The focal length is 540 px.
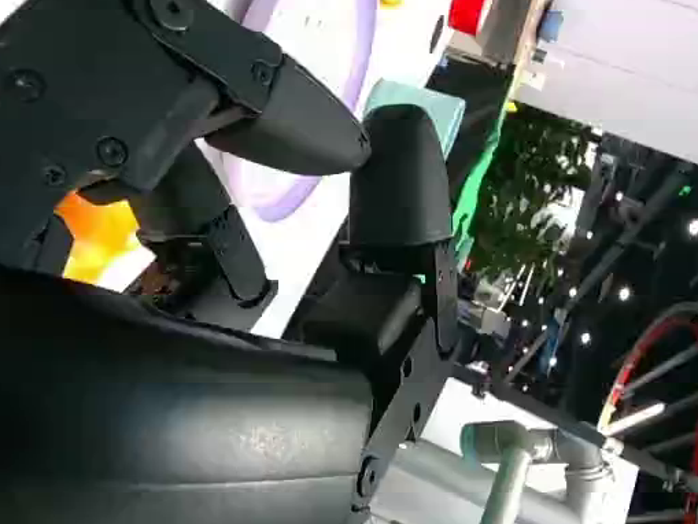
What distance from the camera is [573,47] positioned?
254.0 cm

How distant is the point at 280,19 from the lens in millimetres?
325

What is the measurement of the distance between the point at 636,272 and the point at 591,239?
48.1 cm

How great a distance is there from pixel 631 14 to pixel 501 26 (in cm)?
70.1

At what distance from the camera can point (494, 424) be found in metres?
1.58

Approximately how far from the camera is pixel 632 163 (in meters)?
4.44

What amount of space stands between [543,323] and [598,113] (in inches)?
103.12

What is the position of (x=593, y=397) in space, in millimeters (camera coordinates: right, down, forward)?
(2275, 1263, 4871)

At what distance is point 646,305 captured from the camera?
4.60 meters

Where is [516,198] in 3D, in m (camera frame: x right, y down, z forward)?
(1.332, -0.509, 4.199)

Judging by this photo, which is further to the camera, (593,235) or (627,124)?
(593,235)

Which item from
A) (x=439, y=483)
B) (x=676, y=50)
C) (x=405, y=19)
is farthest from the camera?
(x=676, y=50)

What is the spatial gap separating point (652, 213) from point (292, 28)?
4.84 metres

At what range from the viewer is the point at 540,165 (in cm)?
401.1

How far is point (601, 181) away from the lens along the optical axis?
15.018 feet

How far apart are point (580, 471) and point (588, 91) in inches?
77.78

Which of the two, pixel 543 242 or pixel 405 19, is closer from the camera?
pixel 405 19

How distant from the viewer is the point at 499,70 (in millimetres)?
1226

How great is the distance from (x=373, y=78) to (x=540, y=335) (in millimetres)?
4903

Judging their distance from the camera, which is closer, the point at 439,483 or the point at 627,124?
the point at 439,483

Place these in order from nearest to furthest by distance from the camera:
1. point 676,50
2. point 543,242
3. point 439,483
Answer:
point 439,483 → point 676,50 → point 543,242

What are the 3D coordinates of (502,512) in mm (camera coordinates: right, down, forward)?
(377, 615, 1296)

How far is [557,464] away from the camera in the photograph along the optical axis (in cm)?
180.0
